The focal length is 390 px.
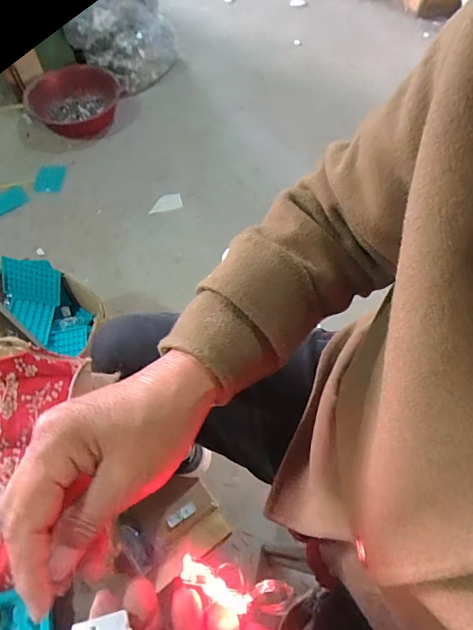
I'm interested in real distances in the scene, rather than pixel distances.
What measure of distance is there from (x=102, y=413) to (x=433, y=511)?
0.166m

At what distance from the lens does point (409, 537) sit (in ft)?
0.631

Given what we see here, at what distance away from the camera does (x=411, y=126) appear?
212mm

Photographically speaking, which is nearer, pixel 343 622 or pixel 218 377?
pixel 218 377

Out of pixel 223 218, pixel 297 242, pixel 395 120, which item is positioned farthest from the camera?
pixel 223 218

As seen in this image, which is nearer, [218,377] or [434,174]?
[434,174]

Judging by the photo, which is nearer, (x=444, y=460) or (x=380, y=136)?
(x=444, y=460)

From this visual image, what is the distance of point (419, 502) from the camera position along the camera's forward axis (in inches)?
7.29

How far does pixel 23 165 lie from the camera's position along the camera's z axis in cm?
134.6

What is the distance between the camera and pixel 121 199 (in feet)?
4.725

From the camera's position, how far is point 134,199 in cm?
143.5

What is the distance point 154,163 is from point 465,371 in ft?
5.020

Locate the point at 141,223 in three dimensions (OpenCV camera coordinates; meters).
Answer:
(-0.327, -0.315, 1.337)

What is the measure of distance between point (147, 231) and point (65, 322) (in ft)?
1.855

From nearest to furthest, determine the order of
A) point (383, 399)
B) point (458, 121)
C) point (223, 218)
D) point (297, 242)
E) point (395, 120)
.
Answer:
point (458, 121)
point (383, 399)
point (395, 120)
point (297, 242)
point (223, 218)

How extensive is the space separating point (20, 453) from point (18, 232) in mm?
1165

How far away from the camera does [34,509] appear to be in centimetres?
17.7

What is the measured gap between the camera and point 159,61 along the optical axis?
158.8cm

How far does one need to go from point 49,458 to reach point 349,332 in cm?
33.5

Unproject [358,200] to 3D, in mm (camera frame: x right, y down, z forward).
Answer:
(83, -77, 263)

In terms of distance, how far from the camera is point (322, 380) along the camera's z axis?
1.303 ft

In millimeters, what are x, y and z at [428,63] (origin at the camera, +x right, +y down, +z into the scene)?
(102, -134, 206)

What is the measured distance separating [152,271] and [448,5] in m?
2.146
